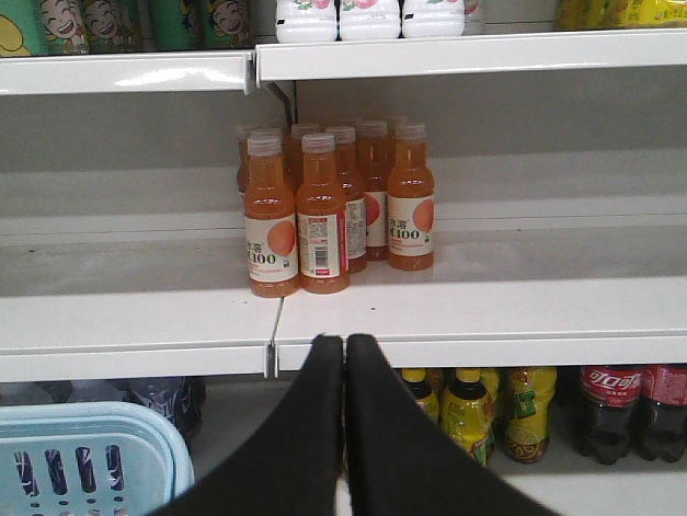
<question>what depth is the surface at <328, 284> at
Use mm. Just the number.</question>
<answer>683</answer>
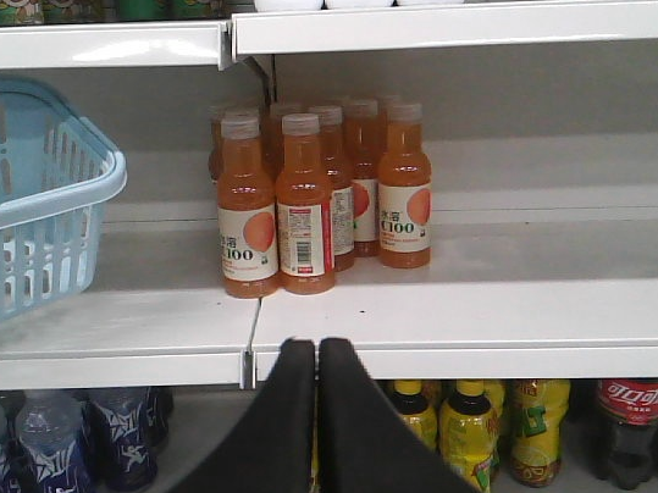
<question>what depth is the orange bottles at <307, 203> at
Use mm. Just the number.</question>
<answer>643</answer>
